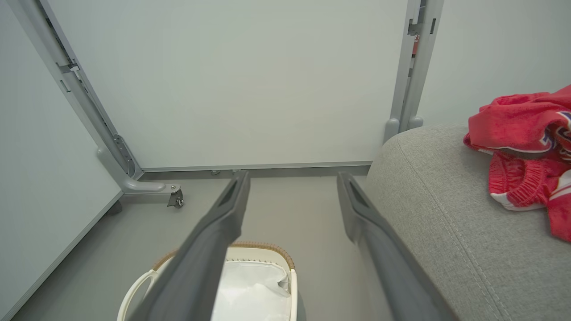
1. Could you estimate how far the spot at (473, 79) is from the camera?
59.3 centimeters from the camera.
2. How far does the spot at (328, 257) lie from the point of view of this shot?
Roughly 59.5 centimeters.
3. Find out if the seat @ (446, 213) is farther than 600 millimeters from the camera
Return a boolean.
false
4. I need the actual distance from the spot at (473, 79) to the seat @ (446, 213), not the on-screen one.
About 56.6 centimeters, straight-line.
